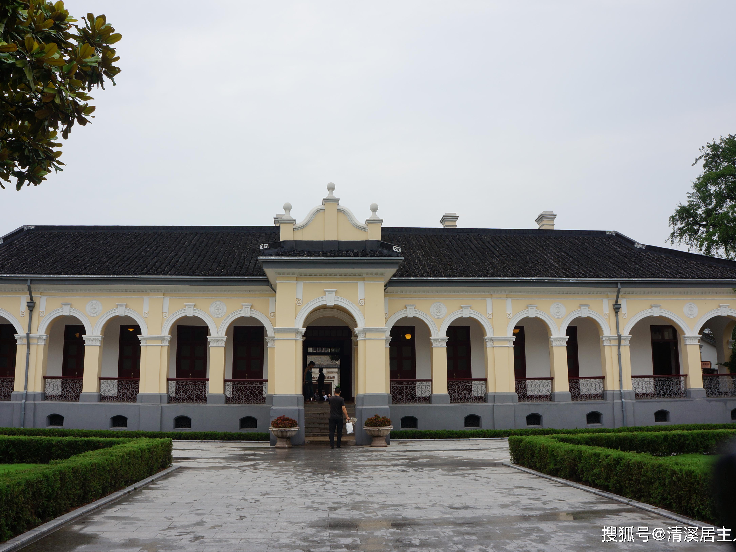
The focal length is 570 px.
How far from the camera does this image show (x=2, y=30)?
4.86 m

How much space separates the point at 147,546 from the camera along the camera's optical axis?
649cm

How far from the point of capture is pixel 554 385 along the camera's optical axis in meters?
19.9

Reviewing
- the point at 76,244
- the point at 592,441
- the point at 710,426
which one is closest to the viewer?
the point at 592,441

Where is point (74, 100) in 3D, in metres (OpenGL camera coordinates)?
(-3.00, 1.80, -5.81)

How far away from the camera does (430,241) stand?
2362 cm

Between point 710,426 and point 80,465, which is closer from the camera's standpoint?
point 80,465

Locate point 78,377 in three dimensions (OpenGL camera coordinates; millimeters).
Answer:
(-9940, -3486, -19484)

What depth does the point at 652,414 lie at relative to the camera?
20.1 meters

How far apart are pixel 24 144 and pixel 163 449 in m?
7.87

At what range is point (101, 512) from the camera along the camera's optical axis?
322 inches

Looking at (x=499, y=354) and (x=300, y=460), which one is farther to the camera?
(x=499, y=354)

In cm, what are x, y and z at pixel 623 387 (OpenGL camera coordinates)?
(886, -386, -2008)

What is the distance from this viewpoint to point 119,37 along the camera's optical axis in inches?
235

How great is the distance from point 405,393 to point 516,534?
41.4ft

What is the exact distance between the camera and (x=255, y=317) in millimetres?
19814

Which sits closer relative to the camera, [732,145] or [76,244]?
[76,244]

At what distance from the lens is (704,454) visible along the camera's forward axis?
13343mm

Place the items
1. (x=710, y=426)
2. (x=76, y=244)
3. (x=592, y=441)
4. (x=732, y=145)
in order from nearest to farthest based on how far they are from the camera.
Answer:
(x=592, y=441)
(x=710, y=426)
(x=76, y=244)
(x=732, y=145)

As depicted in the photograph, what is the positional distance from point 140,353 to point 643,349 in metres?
18.5

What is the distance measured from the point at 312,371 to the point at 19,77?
24.7 m

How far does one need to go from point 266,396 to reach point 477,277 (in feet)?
26.6

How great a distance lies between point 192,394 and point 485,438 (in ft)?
32.1
